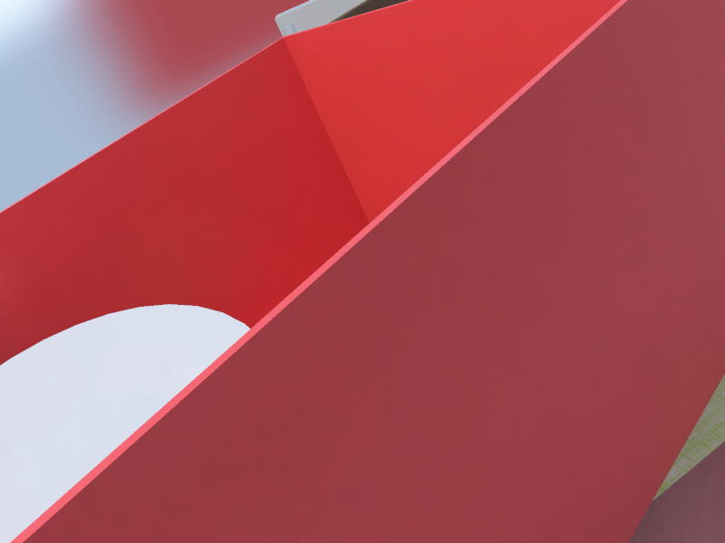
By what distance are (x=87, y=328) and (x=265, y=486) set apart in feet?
1.09

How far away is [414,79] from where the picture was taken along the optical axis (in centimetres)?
66.2

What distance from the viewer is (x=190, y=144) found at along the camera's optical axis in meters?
0.67

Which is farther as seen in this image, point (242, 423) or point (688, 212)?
point (688, 212)

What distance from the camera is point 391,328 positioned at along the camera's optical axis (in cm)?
27.5

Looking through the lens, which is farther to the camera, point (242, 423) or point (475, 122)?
point (475, 122)

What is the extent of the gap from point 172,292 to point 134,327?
5.60 inches

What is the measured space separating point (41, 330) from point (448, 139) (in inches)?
13.88

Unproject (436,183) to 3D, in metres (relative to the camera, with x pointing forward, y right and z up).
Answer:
(0.288, 0.026, 0.031)

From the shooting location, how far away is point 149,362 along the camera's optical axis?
50.6 cm

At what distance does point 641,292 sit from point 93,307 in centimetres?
40.7

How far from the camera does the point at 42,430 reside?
0.50 metres

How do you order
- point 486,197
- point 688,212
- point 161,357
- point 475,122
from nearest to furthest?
point 486,197 → point 688,212 → point 161,357 → point 475,122

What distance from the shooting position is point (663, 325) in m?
0.41

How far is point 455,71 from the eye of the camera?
0.63 metres

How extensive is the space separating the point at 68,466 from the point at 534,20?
0.42 meters

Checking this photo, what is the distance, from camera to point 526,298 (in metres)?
0.33

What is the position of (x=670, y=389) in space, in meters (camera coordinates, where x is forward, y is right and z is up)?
(0.417, 0.158, -0.061)

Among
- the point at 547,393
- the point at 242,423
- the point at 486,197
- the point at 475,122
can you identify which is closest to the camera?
the point at 242,423

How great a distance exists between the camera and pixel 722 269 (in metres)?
0.46

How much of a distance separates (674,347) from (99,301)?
41.5 cm

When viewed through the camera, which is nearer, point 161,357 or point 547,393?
point 547,393

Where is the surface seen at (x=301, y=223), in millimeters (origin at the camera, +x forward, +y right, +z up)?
(754, -57, 44)
